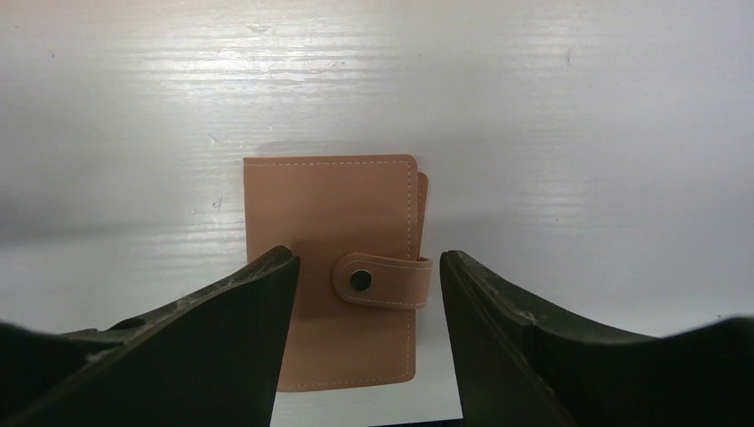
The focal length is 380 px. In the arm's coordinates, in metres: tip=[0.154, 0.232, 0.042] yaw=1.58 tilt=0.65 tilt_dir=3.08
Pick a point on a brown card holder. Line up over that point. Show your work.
Brown card holder: at (333, 206)
Going straight down, the gripper lands at: (366, 246)
Error right in the picture ≈ -0.014 m
Error up in the picture ≈ 0.017 m
Picture right, in the arm's axes = (cos(yaw), sin(yaw)) = (cos(1.58), sin(1.58)) = (-0.009, 1.000)
Picture up, in the arm's axes = (-sin(yaw), cos(yaw)) = (-1.000, -0.009)
Move = error right × picture right + error up × picture up = -0.014 × (-0.009, 1.000) + 0.017 × (-1.000, -0.009) = (-0.017, -0.014) m
Goal = tip + move = (0.154, 0.232) + (-0.017, -0.014) = (0.137, 0.218) m
Length of the move = √((-0.017)² + (-0.014)²) = 0.022 m
Lined up to begin with (within 0.02 m)? 0.022 ≥ 0.02, so no
